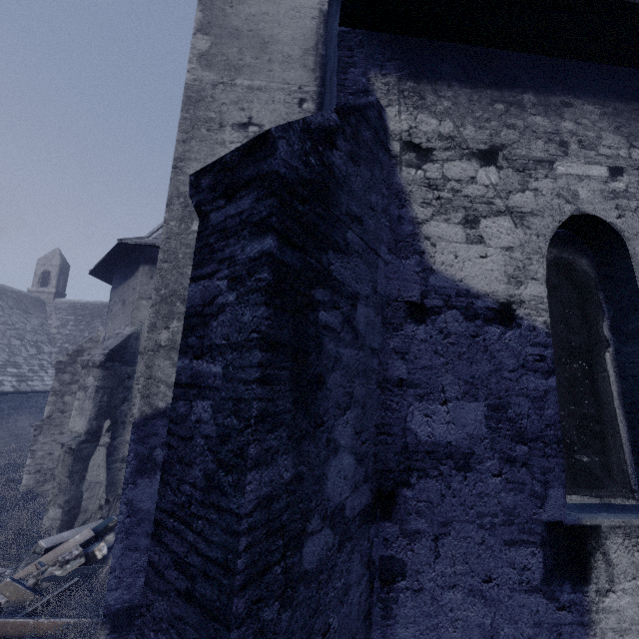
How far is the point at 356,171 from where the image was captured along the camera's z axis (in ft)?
7.63

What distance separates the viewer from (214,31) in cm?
596

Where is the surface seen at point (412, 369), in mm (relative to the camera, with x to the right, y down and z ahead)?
(746, 403, 2553)

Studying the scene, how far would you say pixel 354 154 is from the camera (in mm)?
2320

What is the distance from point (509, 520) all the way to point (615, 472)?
1.35 metres

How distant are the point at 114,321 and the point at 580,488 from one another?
1164cm

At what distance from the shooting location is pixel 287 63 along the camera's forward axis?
598 cm

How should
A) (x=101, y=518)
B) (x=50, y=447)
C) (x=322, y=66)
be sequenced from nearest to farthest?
1. (x=322, y=66)
2. (x=101, y=518)
3. (x=50, y=447)

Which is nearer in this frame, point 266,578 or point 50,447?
point 266,578

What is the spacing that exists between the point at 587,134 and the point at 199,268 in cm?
395

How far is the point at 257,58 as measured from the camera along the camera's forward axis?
593cm

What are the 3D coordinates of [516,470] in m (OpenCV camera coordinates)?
(1.53, 1.17, 2.48)

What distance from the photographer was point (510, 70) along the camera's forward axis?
10.7ft

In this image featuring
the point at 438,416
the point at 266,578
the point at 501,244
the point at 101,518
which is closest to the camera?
the point at 266,578

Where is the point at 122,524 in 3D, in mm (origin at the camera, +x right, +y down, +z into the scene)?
(-2570, 2674, 4164)

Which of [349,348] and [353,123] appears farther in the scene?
[353,123]

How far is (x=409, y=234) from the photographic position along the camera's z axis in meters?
2.79

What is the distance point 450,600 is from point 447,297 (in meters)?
2.23

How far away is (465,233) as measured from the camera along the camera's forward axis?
2840mm

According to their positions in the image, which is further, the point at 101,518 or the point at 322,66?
the point at 101,518

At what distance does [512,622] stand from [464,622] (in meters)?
0.36

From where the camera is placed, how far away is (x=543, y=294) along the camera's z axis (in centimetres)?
280

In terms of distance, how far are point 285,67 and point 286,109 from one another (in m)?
0.93
